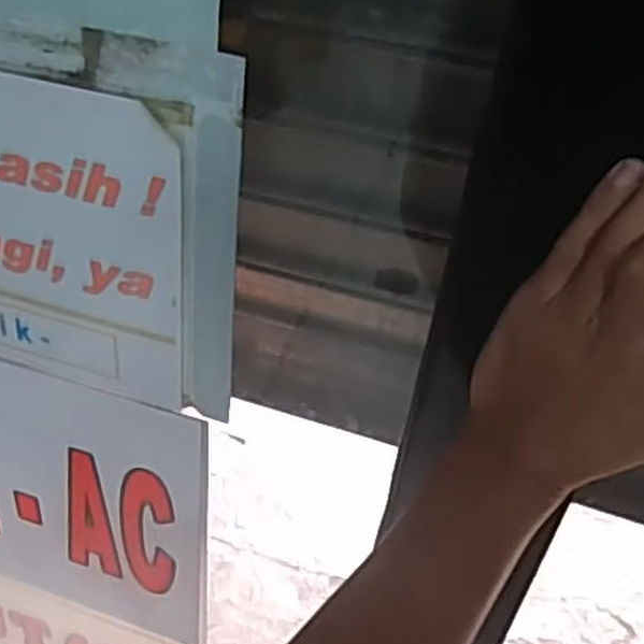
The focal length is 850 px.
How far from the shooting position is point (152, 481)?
2.000 feet

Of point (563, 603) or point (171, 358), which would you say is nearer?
point (171, 358)

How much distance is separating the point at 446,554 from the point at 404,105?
0.266m

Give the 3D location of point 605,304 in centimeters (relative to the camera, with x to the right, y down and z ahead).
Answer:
(11.2, -0.6, 36.0)

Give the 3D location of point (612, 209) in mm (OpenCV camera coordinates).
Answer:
(114, -45, 361)

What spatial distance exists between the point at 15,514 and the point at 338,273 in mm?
340

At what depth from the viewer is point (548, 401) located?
39.9 centimetres

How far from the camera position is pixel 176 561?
0.655m

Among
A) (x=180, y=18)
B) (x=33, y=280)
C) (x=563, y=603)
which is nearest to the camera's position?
(x=180, y=18)

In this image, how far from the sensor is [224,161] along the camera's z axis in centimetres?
42.6

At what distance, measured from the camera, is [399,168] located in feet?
1.800

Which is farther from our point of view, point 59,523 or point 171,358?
point 59,523

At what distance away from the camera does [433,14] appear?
0.482 meters

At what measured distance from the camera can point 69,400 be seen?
583mm

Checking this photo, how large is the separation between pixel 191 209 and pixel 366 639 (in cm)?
23.1

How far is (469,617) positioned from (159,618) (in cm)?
39.8

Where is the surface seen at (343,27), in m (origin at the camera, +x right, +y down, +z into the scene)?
(0.010, -0.171, 0.506)

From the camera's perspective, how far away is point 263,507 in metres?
1.854

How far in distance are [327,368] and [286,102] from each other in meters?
0.214

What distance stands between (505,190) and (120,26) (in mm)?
193

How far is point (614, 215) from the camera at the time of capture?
0.360 metres

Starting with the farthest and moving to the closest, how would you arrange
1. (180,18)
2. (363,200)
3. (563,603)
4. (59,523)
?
(563,603), (59,523), (363,200), (180,18)

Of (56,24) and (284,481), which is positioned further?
(284,481)
